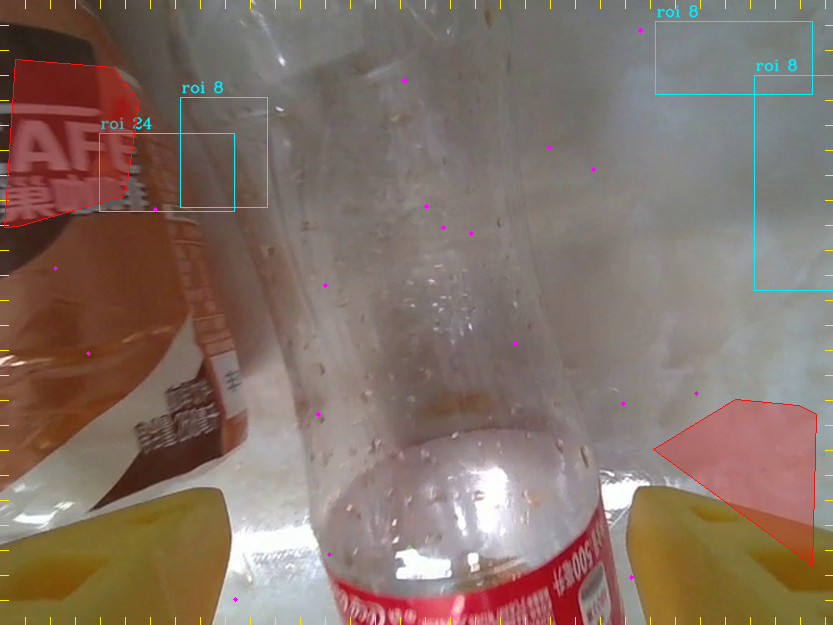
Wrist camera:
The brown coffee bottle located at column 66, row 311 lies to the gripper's left.
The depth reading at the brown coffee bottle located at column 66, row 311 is ten centimetres.
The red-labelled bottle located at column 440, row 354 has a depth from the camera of fifteen centimetres.
